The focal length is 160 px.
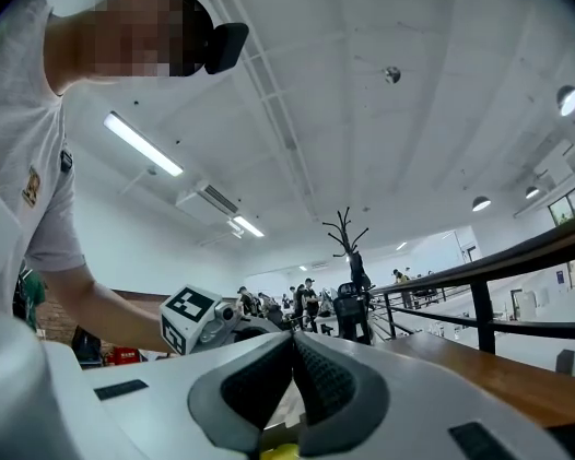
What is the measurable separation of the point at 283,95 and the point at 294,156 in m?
1.318

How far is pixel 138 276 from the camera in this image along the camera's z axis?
106.70 inches

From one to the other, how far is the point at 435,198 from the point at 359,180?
3243mm

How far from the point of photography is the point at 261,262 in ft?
19.296

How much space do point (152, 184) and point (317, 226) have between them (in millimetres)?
4889

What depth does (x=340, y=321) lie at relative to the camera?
1.937 metres

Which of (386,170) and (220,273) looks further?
(220,273)

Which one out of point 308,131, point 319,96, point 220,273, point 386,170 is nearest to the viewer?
point 319,96

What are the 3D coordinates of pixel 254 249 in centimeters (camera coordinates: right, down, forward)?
(-125.5, 72.9, 608.9)

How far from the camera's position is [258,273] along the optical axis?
19.189 ft

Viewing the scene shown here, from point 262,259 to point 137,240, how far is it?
12.936 ft

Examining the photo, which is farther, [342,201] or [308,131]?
[342,201]

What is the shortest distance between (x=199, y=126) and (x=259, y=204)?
2559mm

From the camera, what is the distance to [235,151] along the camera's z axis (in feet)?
9.796

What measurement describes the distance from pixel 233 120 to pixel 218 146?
60.4cm

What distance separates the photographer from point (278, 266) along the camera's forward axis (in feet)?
18.713

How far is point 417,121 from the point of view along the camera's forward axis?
2599mm

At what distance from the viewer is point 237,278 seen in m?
5.814

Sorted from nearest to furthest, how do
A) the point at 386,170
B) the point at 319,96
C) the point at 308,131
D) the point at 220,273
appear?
the point at 319,96, the point at 308,131, the point at 386,170, the point at 220,273

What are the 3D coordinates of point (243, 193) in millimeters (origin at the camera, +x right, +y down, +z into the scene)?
(-1116, -922, 4100)

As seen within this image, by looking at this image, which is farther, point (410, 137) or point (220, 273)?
point (220, 273)

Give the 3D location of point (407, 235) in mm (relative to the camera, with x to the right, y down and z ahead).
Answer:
(3968, 107, 4763)

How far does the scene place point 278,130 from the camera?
2558 mm
